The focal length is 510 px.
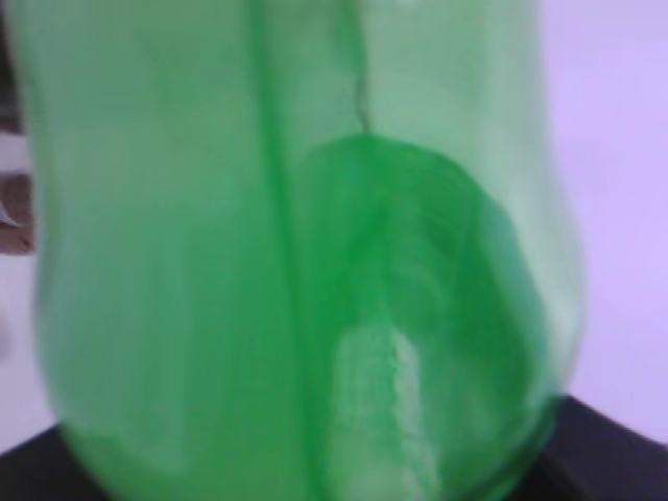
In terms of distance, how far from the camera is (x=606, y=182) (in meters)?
0.318

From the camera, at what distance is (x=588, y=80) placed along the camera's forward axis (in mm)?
318

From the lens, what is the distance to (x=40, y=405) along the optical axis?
29.3 cm

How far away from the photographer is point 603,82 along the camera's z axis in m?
0.316

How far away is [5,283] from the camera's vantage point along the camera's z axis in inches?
11.04

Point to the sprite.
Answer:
(302, 252)
